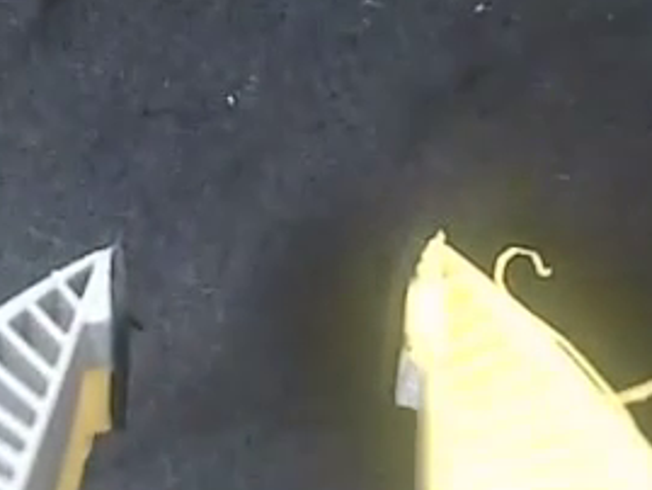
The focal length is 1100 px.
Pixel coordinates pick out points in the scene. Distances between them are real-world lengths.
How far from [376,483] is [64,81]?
0.219 feet

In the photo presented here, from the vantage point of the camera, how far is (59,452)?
0.10 metres

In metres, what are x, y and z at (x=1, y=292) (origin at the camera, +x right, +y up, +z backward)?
(-0.045, -0.007, -0.150)

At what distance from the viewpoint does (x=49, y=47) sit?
0.478 ft

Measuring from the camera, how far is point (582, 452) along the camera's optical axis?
3.83 inches

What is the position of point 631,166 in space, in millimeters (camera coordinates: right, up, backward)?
(37, 10, -140)

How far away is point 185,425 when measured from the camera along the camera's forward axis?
14.9cm

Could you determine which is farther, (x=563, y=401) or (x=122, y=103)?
(x=122, y=103)

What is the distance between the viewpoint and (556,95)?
0.14 metres

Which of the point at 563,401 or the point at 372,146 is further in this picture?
the point at 372,146

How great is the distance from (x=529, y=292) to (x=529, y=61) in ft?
0.10

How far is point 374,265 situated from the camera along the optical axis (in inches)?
5.68

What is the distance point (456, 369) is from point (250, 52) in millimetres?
57

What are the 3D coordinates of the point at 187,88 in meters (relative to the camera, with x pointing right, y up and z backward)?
(-0.018, 0.021, -0.144)

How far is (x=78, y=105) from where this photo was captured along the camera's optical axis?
146 mm

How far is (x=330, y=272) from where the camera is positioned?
14.5 cm

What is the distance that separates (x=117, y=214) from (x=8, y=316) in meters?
0.04

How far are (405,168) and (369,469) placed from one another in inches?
1.53

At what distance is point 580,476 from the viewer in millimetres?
95

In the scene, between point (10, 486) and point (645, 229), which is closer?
point (10, 486)
